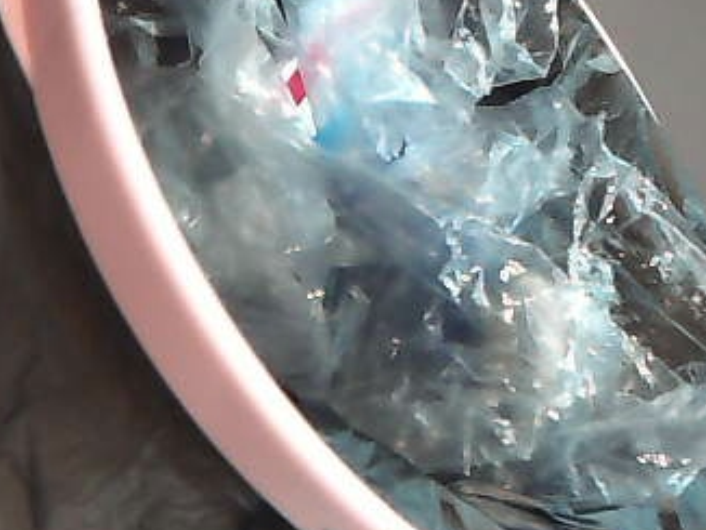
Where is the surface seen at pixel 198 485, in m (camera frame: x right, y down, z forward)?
(-0.027, 0.038, 0.180)

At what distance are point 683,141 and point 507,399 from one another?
20.47 inches

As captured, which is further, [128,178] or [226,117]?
[226,117]

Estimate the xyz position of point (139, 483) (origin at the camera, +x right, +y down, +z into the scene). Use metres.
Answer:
(-0.037, 0.038, 0.184)

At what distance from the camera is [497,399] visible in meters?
0.194

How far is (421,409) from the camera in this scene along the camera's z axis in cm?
20.2

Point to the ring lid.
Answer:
[148,247]

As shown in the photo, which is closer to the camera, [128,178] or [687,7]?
[128,178]

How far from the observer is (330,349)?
0.700ft

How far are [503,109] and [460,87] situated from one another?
0.046ft

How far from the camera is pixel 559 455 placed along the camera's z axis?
0.651 ft

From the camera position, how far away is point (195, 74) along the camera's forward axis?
0.213m

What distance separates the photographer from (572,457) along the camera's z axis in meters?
0.200

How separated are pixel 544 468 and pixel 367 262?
0.056 m

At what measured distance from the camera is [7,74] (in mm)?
179

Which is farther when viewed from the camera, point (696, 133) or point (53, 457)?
point (696, 133)

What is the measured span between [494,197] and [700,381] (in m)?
0.062

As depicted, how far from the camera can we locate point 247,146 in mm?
209
